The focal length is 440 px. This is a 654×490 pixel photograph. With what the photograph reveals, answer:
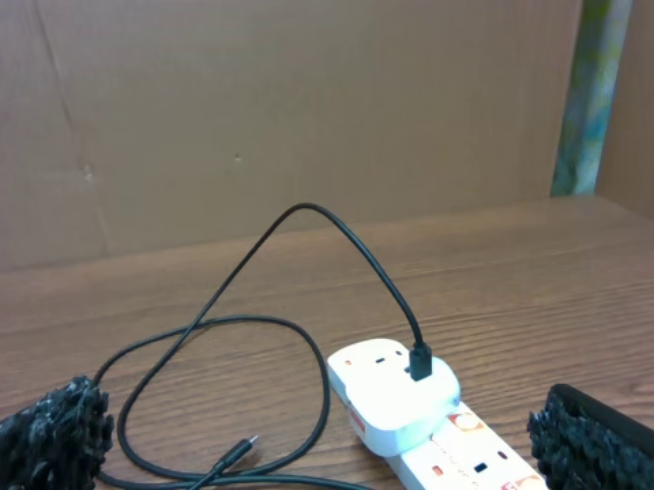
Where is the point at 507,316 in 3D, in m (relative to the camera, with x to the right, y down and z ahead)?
(0.169, 0.067, 0.412)

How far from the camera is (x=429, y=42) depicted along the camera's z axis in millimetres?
557

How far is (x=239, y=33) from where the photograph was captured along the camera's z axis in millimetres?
522

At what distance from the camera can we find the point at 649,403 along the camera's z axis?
0.310 meters

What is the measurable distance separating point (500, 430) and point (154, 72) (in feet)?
1.692

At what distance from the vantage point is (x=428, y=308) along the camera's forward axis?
43.6 cm

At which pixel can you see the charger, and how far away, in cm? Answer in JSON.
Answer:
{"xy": [402, 399], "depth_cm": 26.2}

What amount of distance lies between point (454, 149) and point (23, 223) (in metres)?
0.584

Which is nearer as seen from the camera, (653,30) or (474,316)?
(474,316)

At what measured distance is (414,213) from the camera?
64.8 centimetres

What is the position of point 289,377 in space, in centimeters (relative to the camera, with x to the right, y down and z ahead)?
(-3.1, 10.9, 36.4)

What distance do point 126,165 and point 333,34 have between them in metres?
0.307

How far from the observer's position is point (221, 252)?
58.4cm

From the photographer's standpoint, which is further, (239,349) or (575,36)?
(575,36)

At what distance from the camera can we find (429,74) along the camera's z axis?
1.878 feet

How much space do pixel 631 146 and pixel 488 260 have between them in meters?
0.287

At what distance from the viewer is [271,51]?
0.534 metres
